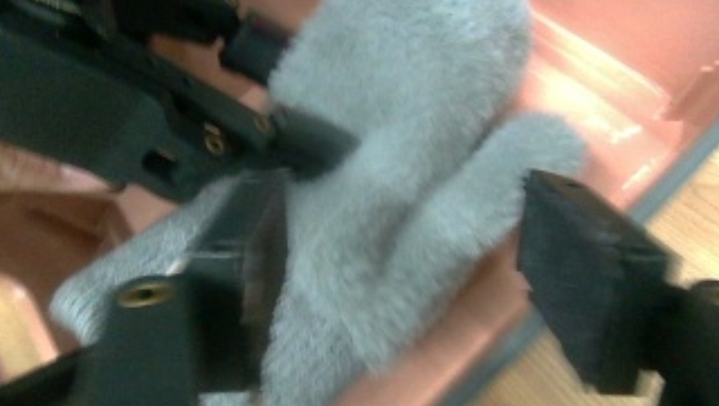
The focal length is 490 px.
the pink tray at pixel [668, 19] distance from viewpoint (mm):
187
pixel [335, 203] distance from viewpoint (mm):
155
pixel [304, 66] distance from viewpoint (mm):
166
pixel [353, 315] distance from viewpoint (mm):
154
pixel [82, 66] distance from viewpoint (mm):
98
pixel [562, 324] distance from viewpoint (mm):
87
